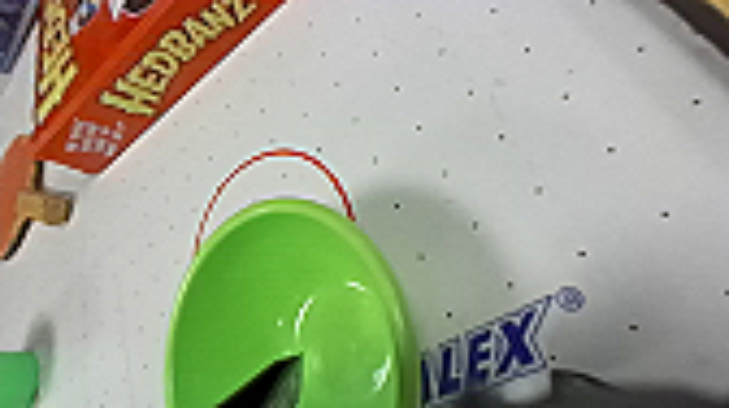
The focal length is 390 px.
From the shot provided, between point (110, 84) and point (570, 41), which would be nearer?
point (570, 41)

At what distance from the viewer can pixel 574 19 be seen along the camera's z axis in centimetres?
14.7

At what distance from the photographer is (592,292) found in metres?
0.126

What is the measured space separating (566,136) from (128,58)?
25.6 cm

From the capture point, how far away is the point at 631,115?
130 millimetres

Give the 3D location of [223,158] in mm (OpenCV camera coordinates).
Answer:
(-89, -29, 250)

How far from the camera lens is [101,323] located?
0.970 feet

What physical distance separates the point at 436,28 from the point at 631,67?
0.272 ft

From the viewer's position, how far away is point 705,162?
0.117 metres

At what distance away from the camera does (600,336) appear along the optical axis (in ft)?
0.402

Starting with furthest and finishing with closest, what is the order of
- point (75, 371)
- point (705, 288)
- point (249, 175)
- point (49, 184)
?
point (49, 184) > point (75, 371) > point (249, 175) > point (705, 288)

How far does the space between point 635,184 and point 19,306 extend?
0.520 metres

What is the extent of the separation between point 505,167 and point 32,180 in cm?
48.0

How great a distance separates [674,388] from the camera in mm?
110

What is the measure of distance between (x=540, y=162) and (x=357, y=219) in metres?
0.082

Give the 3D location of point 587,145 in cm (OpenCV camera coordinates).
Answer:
(7.8, -2.0, 13.6)

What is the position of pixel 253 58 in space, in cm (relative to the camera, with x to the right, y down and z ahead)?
(-7.1, -9.4, 25.3)

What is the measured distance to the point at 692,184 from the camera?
0.118 m

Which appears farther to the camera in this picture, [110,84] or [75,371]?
[75,371]

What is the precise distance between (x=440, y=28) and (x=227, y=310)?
0.523ft

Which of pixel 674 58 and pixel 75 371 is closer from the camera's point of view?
pixel 674 58

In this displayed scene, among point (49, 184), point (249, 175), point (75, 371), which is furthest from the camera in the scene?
point (49, 184)

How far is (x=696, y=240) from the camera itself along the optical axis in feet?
0.375
